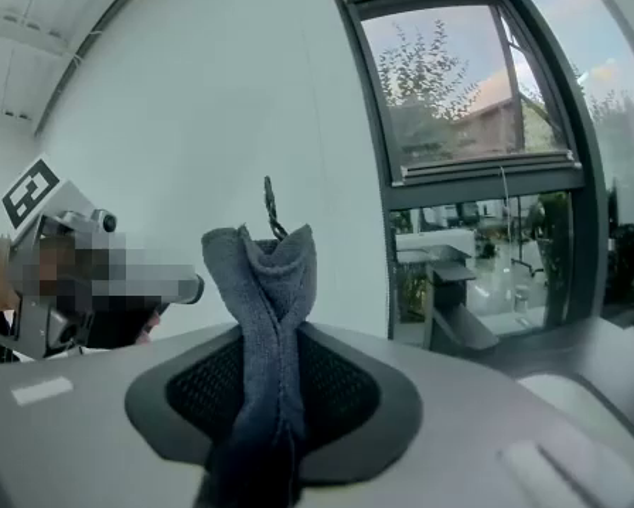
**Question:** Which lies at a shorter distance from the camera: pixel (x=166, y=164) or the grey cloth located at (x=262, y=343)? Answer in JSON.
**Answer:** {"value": "grey cloth located at (x=262, y=343)"}

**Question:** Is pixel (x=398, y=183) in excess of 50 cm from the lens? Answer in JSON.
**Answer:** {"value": true}

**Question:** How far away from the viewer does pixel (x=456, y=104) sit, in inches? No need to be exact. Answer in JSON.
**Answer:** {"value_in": 23}

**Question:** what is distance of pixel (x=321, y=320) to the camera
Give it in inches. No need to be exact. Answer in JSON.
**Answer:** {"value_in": 18}

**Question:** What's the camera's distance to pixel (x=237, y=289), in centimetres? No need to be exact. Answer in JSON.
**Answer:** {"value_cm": 10}

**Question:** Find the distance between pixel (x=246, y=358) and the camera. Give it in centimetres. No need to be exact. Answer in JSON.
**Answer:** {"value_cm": 10}

